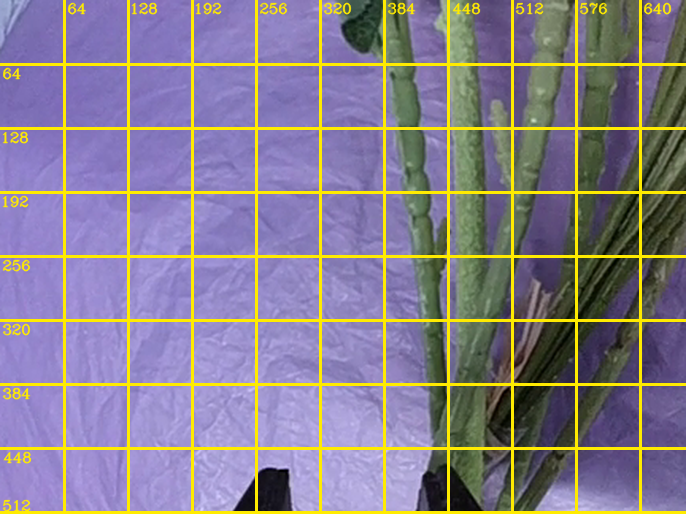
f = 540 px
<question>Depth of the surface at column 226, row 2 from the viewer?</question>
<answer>15.6 cm.</answer>
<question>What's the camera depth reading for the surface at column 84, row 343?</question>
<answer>19.3 cm.</answer>
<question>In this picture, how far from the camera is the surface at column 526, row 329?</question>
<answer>9.8 cm.</answer>
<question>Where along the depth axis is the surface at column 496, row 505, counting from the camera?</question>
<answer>12.1 cm.</answer>
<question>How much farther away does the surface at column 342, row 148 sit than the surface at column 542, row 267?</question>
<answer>2.2 cm.</answer>
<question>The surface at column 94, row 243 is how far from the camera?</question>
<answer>18.6 cm.</answer>
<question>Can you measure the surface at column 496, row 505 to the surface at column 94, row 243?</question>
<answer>15.9 cm.</answer>
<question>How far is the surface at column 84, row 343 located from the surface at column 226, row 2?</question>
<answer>13.6 cm.</answer>
